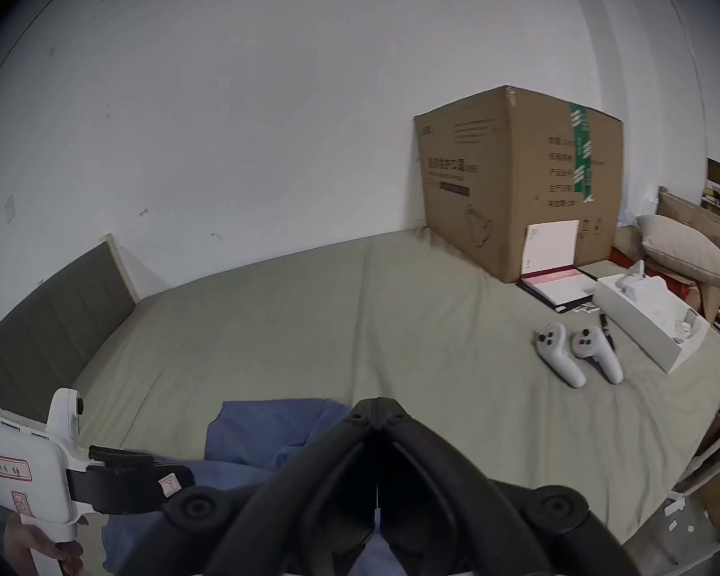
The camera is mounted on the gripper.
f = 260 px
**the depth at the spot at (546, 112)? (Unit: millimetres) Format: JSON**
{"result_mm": 410}

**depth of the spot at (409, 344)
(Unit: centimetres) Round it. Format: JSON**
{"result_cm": 48}

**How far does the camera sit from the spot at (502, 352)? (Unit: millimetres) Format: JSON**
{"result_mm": 410}

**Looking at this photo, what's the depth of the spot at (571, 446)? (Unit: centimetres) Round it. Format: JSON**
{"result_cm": 22}

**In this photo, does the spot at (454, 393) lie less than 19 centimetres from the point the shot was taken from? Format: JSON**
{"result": false}

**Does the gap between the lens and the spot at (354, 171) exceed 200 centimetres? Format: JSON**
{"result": false}

